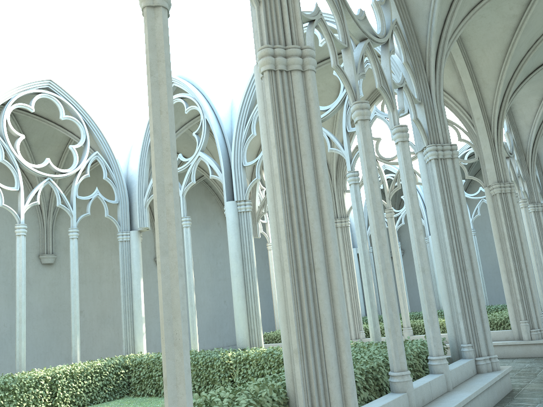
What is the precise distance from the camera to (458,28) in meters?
9.20

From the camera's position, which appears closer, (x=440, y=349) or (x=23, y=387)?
(x=440, y=349)

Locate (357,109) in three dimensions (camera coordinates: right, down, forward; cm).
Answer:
(108, -118, 624)

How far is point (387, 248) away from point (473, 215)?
16431mm

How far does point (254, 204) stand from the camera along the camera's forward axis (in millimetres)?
16943

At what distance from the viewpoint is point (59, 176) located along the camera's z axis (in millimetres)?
12083

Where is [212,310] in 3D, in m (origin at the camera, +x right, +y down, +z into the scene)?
(-2.52, 4.56, 21.23)

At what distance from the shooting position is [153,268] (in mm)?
19188

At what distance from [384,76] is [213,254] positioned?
1584 cm

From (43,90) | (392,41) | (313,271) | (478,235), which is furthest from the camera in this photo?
(478,235)

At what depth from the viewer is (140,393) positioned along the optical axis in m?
10.9

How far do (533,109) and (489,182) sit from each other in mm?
4870

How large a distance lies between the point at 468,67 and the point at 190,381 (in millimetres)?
11266

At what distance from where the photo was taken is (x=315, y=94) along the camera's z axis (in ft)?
15.5

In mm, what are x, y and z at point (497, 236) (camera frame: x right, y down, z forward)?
(5501, 815, 12104)

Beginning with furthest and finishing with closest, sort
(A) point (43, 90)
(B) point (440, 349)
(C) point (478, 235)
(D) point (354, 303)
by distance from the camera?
(C) point (478, 235) > (D) point (354, 303) > (A) point (43, 90) > (B) point (440, 349)

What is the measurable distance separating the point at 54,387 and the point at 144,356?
77.0 inches

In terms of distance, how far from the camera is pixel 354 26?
6843 mm

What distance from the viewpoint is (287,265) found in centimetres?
430

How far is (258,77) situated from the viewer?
5016 millimetres

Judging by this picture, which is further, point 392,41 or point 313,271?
point 392,41

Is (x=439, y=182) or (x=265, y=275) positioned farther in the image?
(x=265, y=275)

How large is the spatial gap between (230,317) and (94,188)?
8313mm
